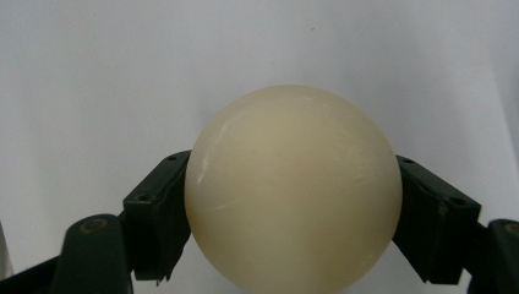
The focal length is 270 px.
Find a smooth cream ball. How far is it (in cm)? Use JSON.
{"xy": [294, 184], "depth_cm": 7.0}
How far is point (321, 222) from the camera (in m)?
0.071
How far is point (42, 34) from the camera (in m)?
0.134
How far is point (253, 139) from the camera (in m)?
0.072
